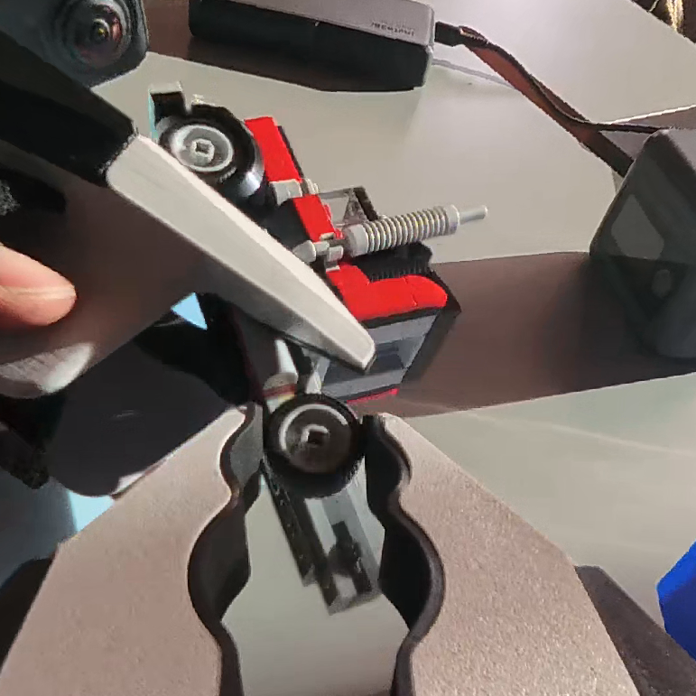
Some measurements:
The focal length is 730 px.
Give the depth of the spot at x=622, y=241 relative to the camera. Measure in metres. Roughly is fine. Its depth is about 0.32 m.
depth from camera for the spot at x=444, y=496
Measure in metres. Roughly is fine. Around 0.11 m.
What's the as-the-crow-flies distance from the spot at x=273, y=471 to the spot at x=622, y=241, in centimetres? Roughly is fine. approx 23 cm
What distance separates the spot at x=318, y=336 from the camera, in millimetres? Depth: 152 mm.
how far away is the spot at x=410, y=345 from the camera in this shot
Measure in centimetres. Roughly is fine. I'd estimate 18 cm.
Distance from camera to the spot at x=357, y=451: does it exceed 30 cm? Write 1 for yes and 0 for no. 0
